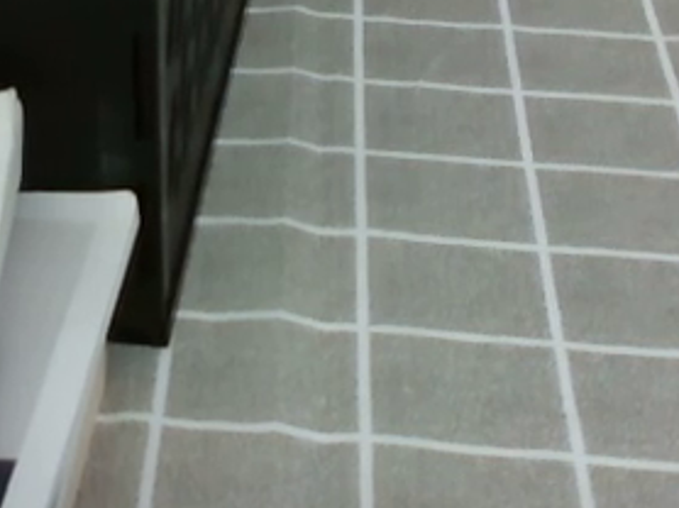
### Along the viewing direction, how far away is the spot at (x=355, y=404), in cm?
36cm

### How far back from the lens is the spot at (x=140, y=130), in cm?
32cm

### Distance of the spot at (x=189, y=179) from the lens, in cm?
38cm

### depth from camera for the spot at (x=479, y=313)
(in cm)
39cm

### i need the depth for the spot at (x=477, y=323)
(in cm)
39cm

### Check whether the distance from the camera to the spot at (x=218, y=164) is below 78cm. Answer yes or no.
yes

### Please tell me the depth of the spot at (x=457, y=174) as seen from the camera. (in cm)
44cm

